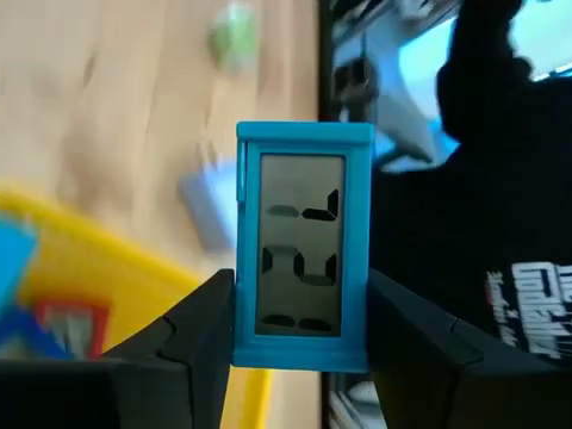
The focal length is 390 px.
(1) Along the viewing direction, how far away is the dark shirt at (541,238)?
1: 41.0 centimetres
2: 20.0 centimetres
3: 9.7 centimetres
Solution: 1
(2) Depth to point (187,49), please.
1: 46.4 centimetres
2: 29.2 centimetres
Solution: 2
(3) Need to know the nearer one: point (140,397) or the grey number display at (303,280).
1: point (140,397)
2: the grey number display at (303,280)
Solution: 1
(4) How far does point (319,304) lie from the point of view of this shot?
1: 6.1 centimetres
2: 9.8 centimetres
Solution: 2
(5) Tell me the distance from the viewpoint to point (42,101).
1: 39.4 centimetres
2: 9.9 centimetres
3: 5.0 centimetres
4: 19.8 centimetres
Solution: 4
